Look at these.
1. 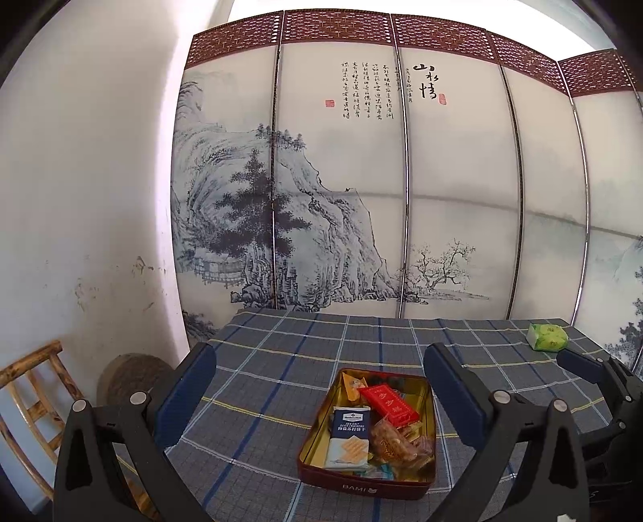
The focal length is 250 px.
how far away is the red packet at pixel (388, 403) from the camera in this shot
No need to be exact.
0.36 m.
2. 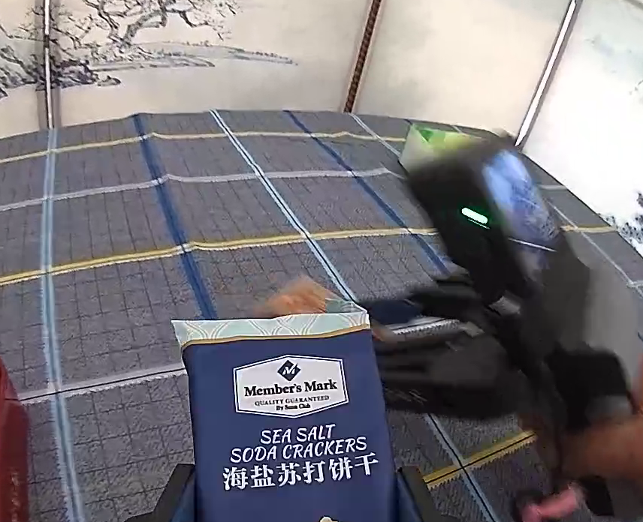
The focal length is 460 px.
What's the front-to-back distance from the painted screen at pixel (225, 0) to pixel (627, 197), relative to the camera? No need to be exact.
0.31 m.
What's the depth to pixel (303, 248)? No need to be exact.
0.37 m.
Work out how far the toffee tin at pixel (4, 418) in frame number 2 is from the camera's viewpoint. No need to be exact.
0.16 m.
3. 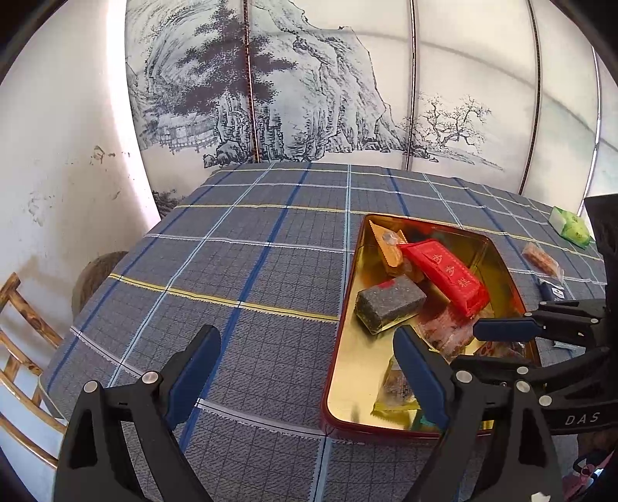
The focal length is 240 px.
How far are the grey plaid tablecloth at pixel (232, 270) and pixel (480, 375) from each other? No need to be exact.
0.27 m.
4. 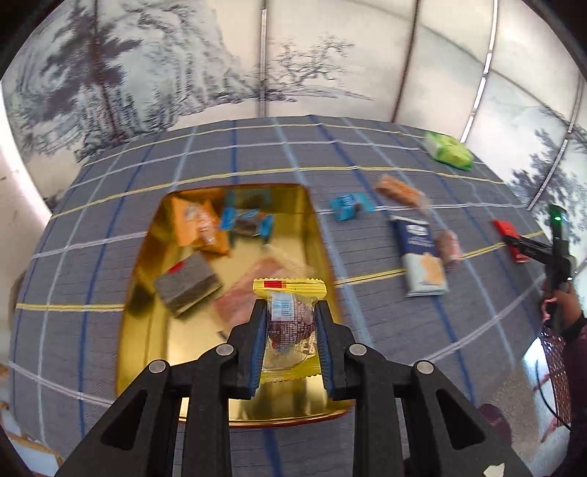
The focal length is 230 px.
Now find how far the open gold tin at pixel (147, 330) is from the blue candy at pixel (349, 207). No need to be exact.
0.27 m.
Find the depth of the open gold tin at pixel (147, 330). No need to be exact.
0.18 m.
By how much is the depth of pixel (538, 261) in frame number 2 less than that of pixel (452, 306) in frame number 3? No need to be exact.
0.03 m.
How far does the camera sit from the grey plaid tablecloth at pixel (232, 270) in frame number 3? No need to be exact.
0.28 m.
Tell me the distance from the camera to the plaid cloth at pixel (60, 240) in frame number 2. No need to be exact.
0.32 m.
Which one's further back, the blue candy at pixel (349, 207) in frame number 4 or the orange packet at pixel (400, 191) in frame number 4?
The orange packet.
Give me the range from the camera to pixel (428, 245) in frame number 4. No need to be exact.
0.26 m.
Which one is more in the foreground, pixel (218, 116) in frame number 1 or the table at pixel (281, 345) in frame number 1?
The table at pixel (281, 345) in frame number 1.
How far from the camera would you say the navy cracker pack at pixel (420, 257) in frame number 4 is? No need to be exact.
0.24 m.
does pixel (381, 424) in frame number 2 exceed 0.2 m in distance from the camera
No.
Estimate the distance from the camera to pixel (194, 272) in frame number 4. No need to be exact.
0.20 m.
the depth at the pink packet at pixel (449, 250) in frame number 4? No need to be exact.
0.24 m.
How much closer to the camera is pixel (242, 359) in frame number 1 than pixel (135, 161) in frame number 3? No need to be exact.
0.16 m.
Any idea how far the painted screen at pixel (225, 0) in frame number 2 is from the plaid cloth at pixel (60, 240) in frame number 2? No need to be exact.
0.47 m.
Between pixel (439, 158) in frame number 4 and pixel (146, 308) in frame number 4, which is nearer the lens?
Pixel (146, 308) in frame number 4.
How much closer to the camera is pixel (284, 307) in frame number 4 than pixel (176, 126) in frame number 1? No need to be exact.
0.72 m.
